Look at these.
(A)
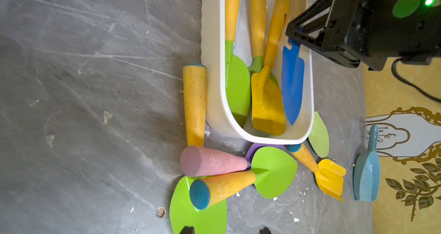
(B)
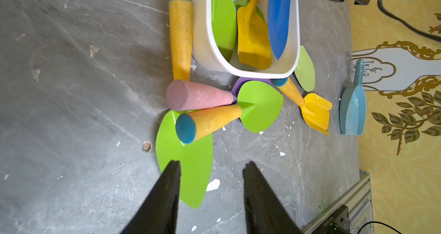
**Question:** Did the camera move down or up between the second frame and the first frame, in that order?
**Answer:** up

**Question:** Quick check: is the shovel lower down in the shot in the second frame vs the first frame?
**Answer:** no

